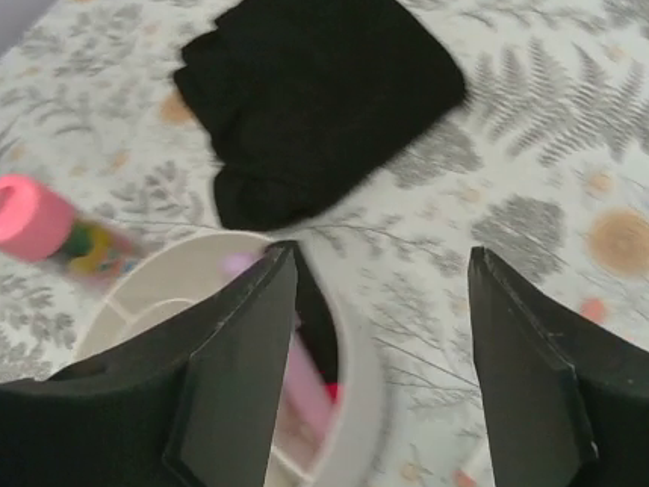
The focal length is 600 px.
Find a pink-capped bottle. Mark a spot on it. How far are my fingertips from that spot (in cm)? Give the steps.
Where the fingertips would meet: at (380, 263), depth ≈ 14.9 cm
Pink-capped bottle: at (17, 217), depth ≈ 31.4 cm
Ahead = object depth - fingertip depth = 31.4 - 14.9 = 16.5 cm
Right of the fingertips ≈ -19.5 cm
Down from the fingertips ≈ -0.3 cm
Distance = √(ahead² + right² + down²) = √(16.5² + (-19.5)² + (-0.3)²) = 25.5 cm
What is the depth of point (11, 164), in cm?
51.9
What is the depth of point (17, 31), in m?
0.635
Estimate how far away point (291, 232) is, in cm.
40.9
